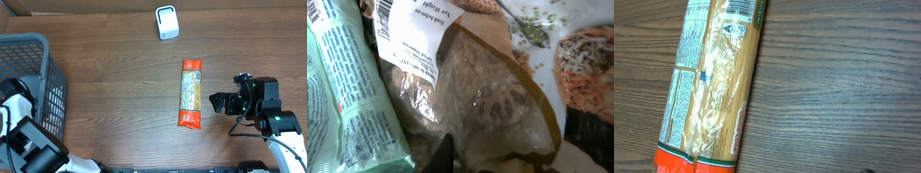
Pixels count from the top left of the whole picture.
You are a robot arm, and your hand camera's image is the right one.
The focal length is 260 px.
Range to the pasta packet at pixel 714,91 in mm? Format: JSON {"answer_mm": 234}
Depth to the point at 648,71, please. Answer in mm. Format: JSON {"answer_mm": 296}
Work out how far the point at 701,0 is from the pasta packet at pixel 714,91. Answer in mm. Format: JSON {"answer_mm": 93}
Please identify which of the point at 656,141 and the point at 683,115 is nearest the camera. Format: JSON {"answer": "point at 683,115"}
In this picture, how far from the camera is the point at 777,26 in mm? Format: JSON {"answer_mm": 263}
